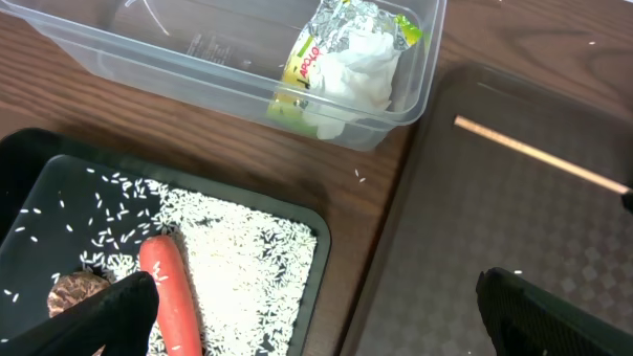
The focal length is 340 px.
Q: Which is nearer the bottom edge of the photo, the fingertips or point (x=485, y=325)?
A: Point (x=485, y=325) is closer to the bottom edge than the fingertips.
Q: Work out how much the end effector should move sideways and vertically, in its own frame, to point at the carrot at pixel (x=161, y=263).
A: The in-plane displacement from the gripper axis to the carrot at pixel (x=161, y=263) amounts to 118 millimeters to the left and 105 millimeters down.
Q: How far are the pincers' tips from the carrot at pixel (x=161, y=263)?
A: 202 millimeters.
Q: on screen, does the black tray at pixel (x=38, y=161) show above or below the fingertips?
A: The black tray at pixel (x=38, y=161) appears above the fingertips in the picture.
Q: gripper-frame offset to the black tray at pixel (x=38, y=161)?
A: It's 241 millimeters to the left, 50 millimeters down and 190 millimeters forward in the gripper's frame.
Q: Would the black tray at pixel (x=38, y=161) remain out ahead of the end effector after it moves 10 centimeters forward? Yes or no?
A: yes
